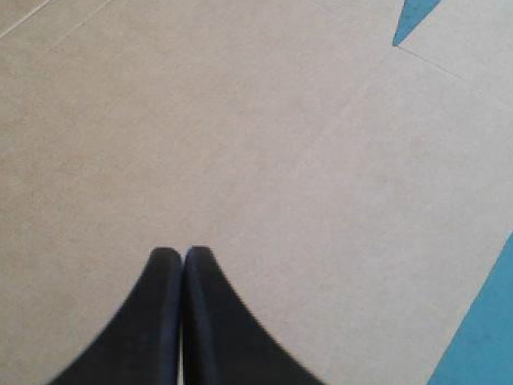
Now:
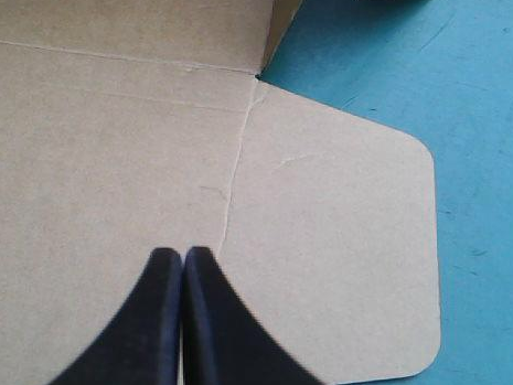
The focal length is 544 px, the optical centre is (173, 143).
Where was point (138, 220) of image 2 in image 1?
[130, 202]
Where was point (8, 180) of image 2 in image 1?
out of view
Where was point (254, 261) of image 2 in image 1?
[245, 252]
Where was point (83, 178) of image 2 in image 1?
[76, 154]
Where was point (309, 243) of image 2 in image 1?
[301, 237]
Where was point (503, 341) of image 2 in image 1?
[482, 347]
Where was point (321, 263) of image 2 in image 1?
[311, 257]
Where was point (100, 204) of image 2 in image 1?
[93, 183]
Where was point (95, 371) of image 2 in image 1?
on the gripper
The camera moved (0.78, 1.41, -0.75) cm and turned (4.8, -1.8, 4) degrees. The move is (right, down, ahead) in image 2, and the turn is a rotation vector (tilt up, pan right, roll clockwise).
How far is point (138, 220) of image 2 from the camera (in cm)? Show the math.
In image 1: (130, 202)
Lens distortion: small
With the camera's turn undone = (130, 202) rotated by (-4.8, 1.8, -4) degrees = (153, 251)
Shift in y = 251 - 220 = 31 px
Pixels from centre = 251 - 143 = 108 px
Depth = (focal length × move down - pixels from centre × move ahead) / shift = (544 × 1.41 - 108 × (-0.75)) / 31 = (767.04 - (-81)) / 31 = 848.04 / 31 = 27.4 cm
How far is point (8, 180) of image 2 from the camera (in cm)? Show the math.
In image 1: out of view, so can't triangulate
Depth by eye ≈ 28.9 cm
